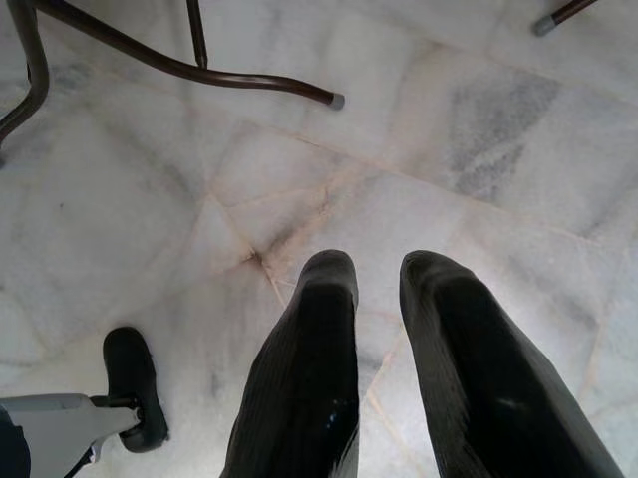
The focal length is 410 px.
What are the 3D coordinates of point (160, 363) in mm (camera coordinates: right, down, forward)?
(-262, 210, 661)

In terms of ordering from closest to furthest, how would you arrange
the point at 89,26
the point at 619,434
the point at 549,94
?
the point at 89,26, the point at 619,434, the point at 549,94

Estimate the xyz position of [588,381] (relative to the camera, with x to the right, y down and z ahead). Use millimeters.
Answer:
(422, 229, 633)

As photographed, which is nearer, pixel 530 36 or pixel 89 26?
pixel 89 26

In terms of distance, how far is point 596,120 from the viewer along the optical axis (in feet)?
2.26

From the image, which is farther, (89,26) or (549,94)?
(549,94)

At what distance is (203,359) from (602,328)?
0.64m

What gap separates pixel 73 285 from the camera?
0.69 m

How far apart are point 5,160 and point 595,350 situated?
1.07m

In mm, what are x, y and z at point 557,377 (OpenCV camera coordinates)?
(38, 22, 64)

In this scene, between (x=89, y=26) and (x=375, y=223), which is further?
(x=375, y=223)

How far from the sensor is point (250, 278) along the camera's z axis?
26.58 inches

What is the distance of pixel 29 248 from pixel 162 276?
0.833 ft

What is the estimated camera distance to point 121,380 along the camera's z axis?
622 mm

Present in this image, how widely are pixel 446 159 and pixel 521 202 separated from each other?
144mm

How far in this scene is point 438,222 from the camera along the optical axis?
0.68 meters

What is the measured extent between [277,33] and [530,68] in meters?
0.46

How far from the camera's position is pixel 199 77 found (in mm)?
581

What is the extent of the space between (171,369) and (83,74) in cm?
57.7

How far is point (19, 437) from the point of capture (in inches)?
13.14

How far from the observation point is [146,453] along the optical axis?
64.2 centimetres

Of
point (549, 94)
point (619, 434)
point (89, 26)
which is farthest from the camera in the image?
point (549, 94)

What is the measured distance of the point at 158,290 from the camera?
68.1 cm
